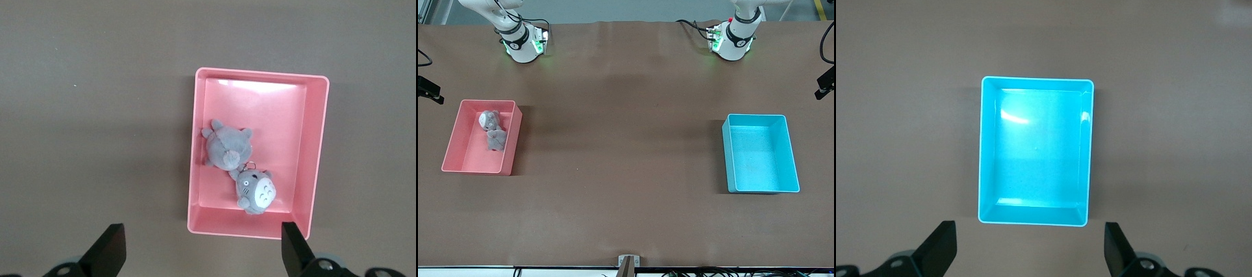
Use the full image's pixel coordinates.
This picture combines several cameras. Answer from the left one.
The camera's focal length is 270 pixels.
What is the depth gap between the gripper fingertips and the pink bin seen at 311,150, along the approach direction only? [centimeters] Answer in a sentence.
The pink bin seen at 311,150 is 35.8 cm ahead.
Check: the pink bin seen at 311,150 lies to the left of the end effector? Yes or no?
no
